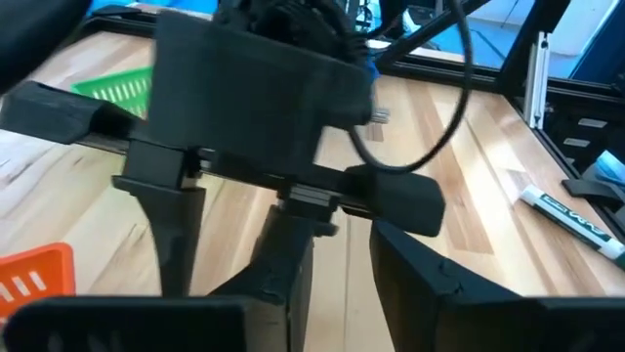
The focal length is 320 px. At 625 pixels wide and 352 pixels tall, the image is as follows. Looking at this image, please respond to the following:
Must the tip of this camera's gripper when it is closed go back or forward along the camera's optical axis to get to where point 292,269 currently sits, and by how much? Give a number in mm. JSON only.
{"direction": "back", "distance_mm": 40}

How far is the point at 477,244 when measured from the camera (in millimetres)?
284

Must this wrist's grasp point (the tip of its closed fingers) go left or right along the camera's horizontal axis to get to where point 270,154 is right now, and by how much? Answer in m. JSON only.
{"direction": "left", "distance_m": 0.022}

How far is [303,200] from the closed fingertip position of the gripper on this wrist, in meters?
0.042

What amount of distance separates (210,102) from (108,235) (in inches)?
8.77

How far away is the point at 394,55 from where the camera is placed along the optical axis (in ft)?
1.763

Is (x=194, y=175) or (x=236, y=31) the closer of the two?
(x=236, y=31)

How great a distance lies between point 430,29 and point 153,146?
0.502 metres

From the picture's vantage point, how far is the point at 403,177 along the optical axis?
0.141 meters

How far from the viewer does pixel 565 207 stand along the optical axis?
0.315m

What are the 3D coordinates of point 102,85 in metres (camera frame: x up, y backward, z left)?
(0.094, -0.313, 0.212)

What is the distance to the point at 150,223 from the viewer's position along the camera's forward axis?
0.134 metres

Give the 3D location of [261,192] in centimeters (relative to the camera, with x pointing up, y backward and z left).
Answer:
(-1.2, -30.3, 5.1)

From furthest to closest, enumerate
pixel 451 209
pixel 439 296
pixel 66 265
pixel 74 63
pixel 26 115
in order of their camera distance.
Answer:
pixel 74 63 > pixel 451 209 > pixel 66 265 > pixel 26 115 > pixel 439 296

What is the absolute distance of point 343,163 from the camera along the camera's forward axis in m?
0.350

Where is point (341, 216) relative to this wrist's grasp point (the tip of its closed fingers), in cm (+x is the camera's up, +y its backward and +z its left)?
(-1.5, -18.1, -1.4)

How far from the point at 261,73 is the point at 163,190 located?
7.2 centimetres

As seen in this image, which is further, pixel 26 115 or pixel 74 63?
pixel 74 63

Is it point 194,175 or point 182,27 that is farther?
point 194,175

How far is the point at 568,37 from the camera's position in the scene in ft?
10.998

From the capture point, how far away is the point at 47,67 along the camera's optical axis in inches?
16.84

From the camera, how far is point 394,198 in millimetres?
135

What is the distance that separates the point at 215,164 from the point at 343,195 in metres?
0.062

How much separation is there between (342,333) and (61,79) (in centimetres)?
46.6

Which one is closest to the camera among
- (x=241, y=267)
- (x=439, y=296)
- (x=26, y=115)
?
(x=439, y=296)

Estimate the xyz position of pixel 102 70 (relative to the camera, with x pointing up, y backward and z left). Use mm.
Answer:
(153, -442, 300)

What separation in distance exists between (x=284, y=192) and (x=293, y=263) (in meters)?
0.079
